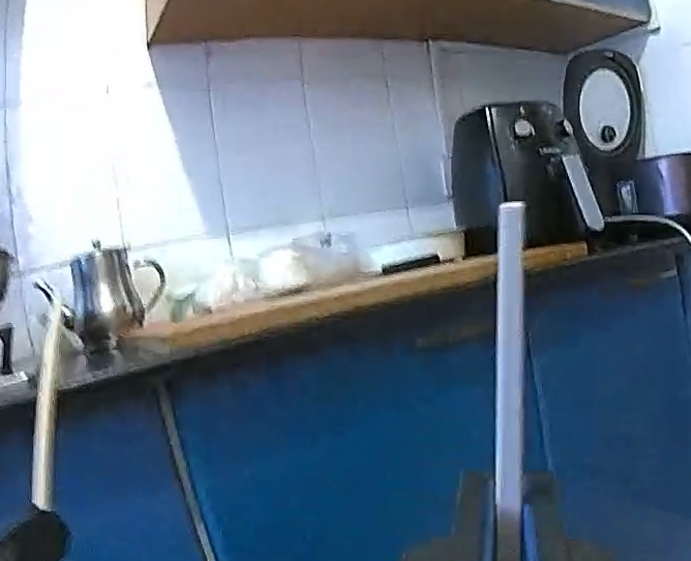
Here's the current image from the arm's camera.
range to point (477, 131): 3.7 ft
depth to point (628, 183): 4.0 ft
range offset point (348, 209) behind point (587, 439): 1.4 ft
depth reading for point (314, 152): 4.1 ft
lens-to-point (531, 136) distance: 3.5 ft
